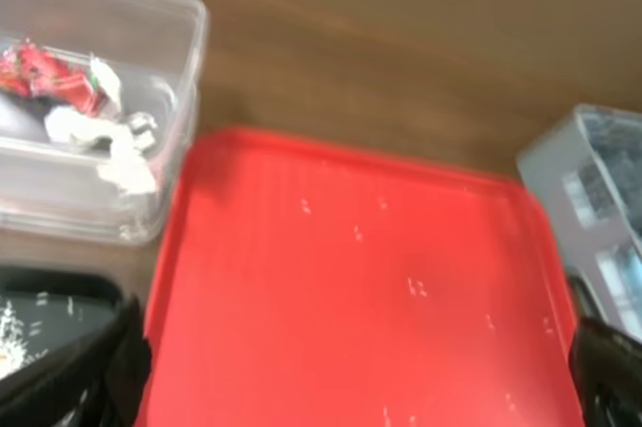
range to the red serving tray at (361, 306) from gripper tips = 31 centimeters
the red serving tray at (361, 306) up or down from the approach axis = down
